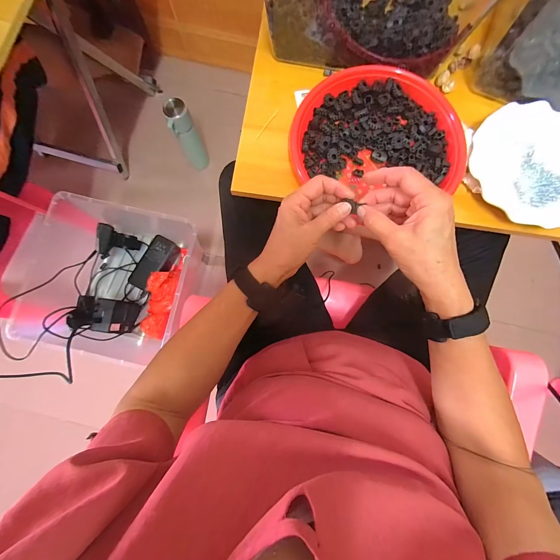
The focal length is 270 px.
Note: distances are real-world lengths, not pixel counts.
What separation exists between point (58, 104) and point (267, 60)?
94.1 centimetres

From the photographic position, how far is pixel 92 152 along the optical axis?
101.7 cm

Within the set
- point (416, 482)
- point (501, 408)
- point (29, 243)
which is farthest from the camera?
point (29, 243)

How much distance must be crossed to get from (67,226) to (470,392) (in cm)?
80.7

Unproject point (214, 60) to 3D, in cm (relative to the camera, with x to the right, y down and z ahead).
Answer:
(-24.3, -81.8, 98.9)

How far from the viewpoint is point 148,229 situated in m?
0.67

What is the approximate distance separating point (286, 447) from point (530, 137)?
0.53 meters

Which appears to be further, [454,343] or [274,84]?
[274,84]

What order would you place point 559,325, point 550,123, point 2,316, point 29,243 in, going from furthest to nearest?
point 559,325 → point 29,243 → point 2,316 → point 550,123

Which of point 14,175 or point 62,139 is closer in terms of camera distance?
point 14,175

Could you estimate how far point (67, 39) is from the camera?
2.102 ft

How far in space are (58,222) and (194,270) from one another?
0.33 meters

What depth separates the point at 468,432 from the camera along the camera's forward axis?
28.1 cm

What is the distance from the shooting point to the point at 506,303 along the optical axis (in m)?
0.94

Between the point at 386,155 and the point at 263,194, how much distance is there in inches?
7.36

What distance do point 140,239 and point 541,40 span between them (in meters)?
0.83

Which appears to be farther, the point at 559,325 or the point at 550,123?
the point at 559,325

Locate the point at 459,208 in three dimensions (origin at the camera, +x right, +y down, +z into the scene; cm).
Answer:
(26.9, -10.7, 39.7)

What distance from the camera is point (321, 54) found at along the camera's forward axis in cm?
39.9

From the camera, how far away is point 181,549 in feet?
0.54

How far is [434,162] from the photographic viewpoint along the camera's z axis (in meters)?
0.38

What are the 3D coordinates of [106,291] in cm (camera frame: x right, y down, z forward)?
(-42.8, 2.9, 65.4)

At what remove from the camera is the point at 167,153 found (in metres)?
0.98
